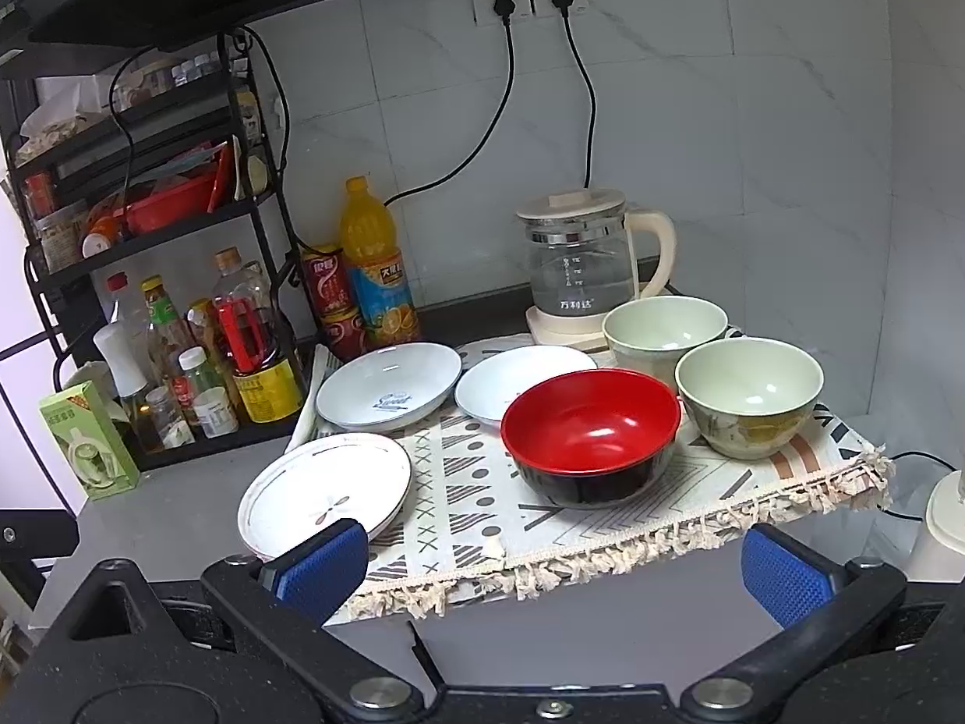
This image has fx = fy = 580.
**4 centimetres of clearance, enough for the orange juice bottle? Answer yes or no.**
no

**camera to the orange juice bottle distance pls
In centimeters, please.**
It's about 74.1 centimetres away.

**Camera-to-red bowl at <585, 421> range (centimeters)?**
Looks like 58.4 centimetres.

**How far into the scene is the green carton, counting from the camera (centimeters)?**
57.4 centimetres from the camera.

